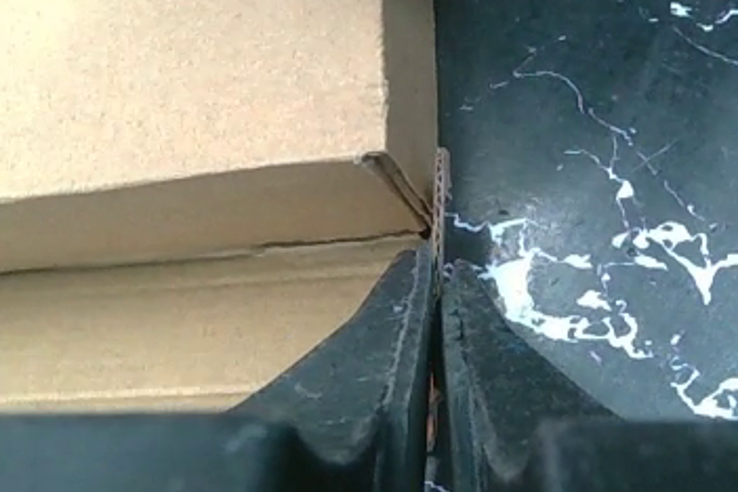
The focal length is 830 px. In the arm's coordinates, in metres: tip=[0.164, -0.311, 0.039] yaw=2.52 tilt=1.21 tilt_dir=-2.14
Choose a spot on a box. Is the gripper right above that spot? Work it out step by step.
Box: pixel (112, 87)
Going straight down, the gripper lands at: (455, 307)
Offset right in the image ≈ -0.052 m
Offset up in the image ≈ 0.028 m
Image right, in the arm's axes = (cos(yaw), sin(yaw)) = (cos(2.52), sin(2.52)) = (-0.813, 0.582)
Image up, in the arm's axes = (-sin(yaw), cos(yaw)) = (-0.582, -0.813)
Move = offset right × image right + offset up × image up = -0.052 × (-0.813, 0.582) + 0.028 × (-0.582, -0.813) = (0.026, -0.053) m
New position = tip + move = (0.164, -0.311) + (0.026, -0.053) = (0.190, -0.364) m
Distance to move = √(0.026² + (-0.053)²) = 0.059 m
Lined up (within 0.02 m)? 0.059 ≥ 0.02, so no
